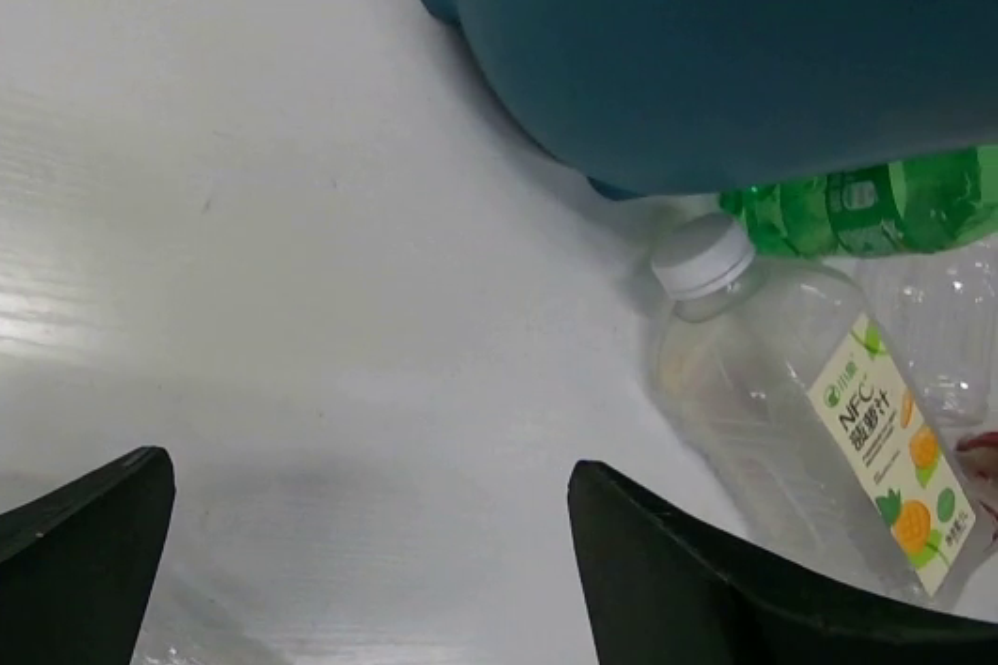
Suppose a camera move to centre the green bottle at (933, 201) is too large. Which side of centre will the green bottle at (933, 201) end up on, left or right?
Left.
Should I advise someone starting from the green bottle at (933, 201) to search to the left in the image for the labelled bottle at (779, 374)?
Yes.
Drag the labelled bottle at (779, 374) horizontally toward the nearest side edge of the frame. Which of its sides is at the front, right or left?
Right.
